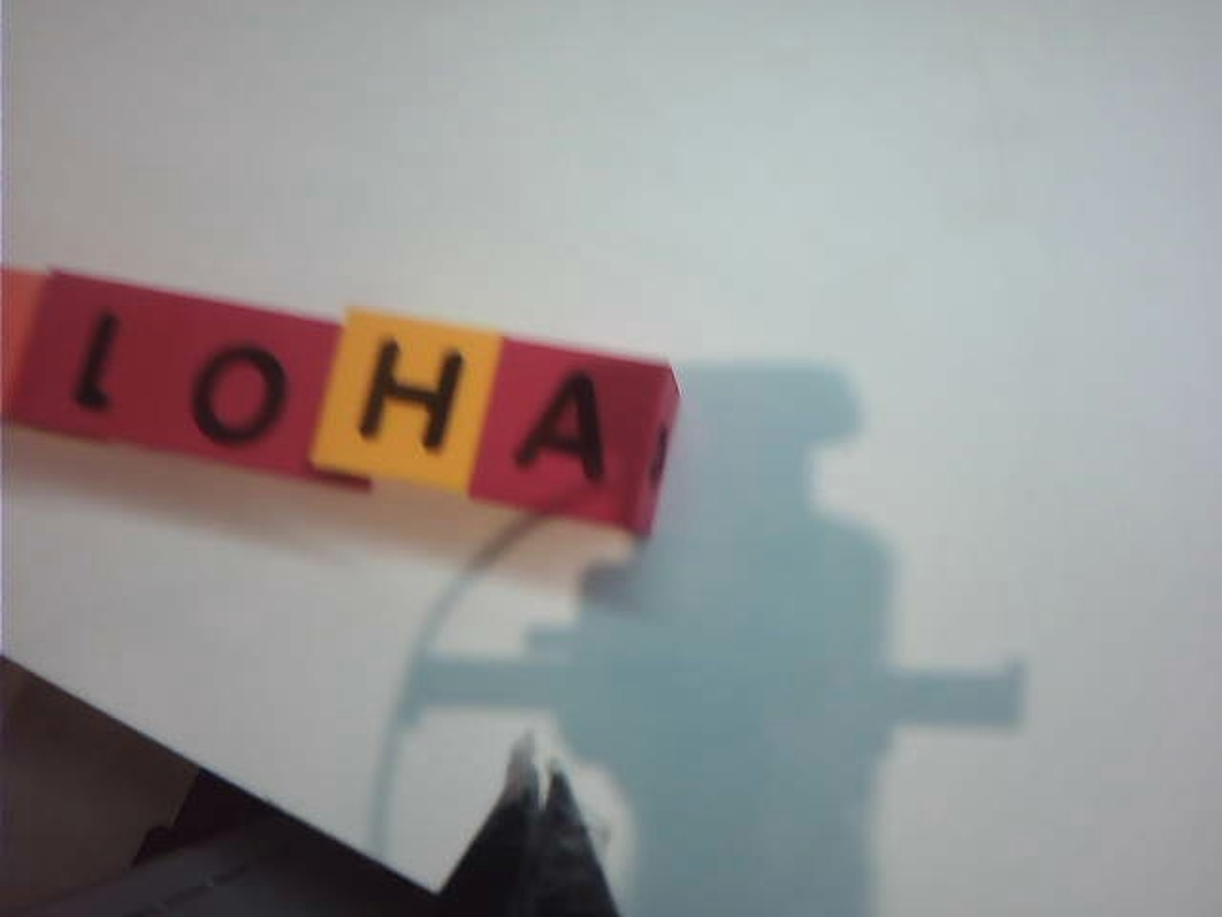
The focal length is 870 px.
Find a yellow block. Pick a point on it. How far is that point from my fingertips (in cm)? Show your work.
Where the fingertips would meet: at (540, 793), depth ~ 9.6 cm
Yellow block: at (409, 390), depth ~ 26.0 cm
Forward = object depth - fingertip depth = 26.0 - 9.6 = 16.4 cm
Right of the fingertips ~ -5.5 cm
Down from the fingertips ~ -5.7 cm
Distance = sqrt(forward**2 + right**2 + down**2) = sqrt(16.4**2 + (-5.5)**2 + (-5.7)**2) = 18.2 cm
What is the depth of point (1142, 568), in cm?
27.6
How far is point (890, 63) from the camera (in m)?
0.31
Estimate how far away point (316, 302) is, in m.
0.32
